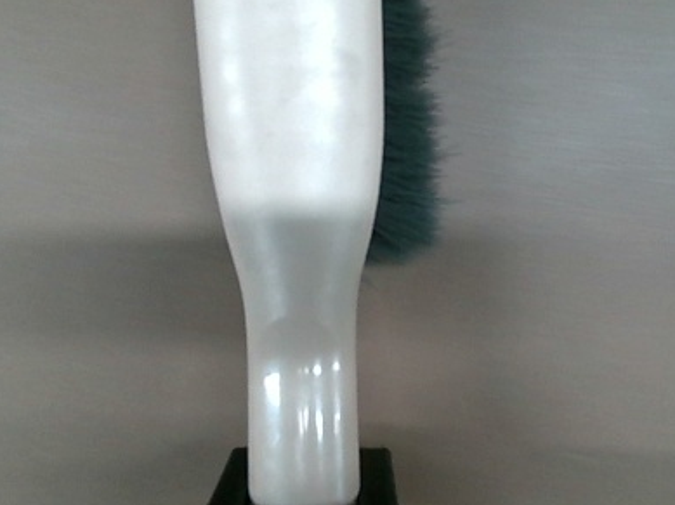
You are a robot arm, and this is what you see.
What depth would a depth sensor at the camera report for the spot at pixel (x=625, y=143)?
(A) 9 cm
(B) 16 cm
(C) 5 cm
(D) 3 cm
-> B
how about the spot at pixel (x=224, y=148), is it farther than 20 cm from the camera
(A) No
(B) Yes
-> A
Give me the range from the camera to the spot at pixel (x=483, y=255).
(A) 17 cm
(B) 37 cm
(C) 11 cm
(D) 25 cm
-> A
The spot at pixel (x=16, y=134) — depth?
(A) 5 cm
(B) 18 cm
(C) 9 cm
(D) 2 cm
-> B
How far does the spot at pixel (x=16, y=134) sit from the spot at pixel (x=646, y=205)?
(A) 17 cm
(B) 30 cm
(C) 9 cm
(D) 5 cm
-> A
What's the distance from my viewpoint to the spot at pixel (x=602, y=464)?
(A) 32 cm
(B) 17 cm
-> B
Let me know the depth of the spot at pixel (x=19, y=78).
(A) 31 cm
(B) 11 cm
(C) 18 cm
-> C
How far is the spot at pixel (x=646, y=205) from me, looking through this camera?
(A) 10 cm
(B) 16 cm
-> B
